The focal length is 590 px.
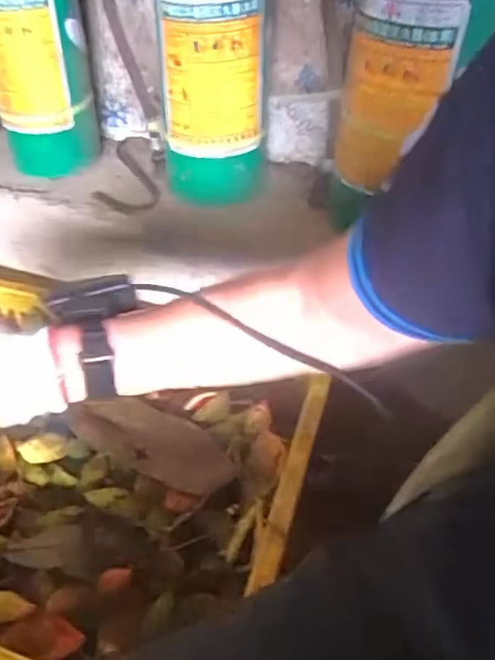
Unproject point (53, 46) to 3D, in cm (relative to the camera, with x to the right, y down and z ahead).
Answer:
(-25.0, -36.4, 72.8)

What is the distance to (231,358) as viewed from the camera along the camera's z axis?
464mm

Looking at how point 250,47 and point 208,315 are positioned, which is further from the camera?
point 250,47

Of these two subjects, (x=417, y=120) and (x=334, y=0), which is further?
(x=334, y=0)

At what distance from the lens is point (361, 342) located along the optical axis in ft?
1.429

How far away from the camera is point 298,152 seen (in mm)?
841

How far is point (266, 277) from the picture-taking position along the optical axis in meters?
0.443

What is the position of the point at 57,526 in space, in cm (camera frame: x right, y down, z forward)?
(-19.2, 19.7, 58.7)

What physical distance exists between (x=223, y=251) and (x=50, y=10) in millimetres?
365

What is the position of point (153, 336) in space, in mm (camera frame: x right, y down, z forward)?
(-72, 5, 442)

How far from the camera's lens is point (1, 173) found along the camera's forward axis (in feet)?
2.806

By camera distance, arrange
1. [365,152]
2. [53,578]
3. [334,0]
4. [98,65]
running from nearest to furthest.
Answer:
[53,578], [365,152], [334,0], [98,65]

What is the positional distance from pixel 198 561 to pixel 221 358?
0.233 meters

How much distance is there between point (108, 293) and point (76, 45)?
0.485 meters

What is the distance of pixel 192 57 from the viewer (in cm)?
64.1

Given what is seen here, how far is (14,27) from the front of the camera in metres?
0.689

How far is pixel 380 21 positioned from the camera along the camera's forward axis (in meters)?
0.544

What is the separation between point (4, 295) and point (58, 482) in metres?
0.319

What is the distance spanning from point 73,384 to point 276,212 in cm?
39.6

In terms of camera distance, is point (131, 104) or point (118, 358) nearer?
point (118, 358)

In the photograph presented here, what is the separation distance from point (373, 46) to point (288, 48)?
220 mm

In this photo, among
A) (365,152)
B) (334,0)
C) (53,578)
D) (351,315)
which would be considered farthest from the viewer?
(334,0)

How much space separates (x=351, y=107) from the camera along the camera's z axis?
0.621 m
